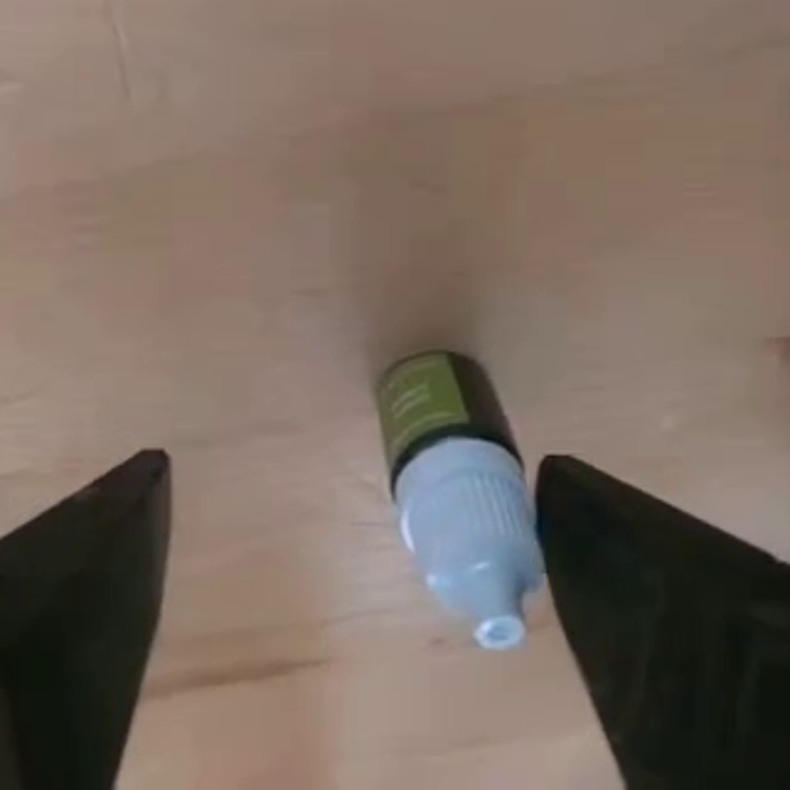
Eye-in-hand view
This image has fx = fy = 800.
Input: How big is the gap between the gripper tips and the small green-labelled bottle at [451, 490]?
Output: 1.4 cm
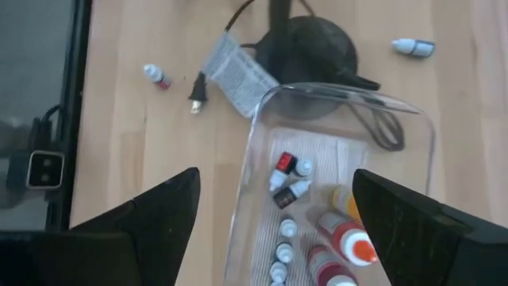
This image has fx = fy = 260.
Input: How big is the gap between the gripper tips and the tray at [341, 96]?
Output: 15.5 cm
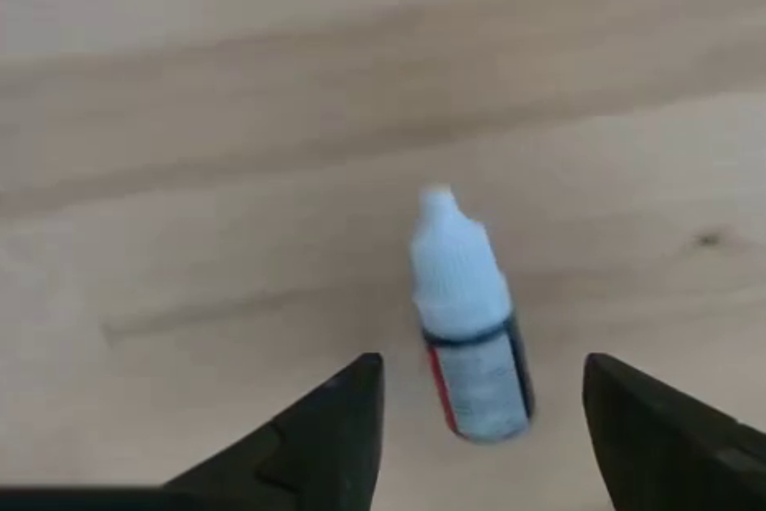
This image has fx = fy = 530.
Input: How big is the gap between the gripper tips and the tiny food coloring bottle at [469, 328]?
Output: 1.7 cm
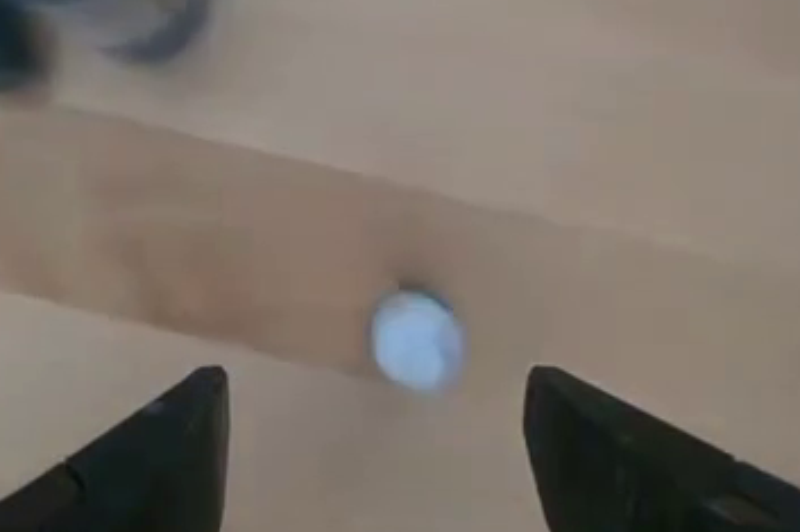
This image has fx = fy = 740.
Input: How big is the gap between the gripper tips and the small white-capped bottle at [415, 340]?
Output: 5.0 cm
